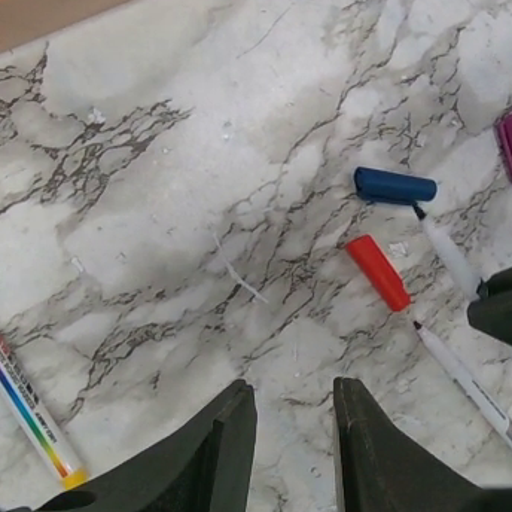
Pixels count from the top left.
Swinging the camera right or left would put the red cap at (363, 250) closer to the centre of view. Which is it? Answer: Right
If you cut the photo in half but wanted to keep the blue cap at (377, 185), which half would you throw away, right or left? Answer: Left
Would shoving the blue cap at (377, 185) leftward bring it closer to the middle of the picture? Answer: Yes
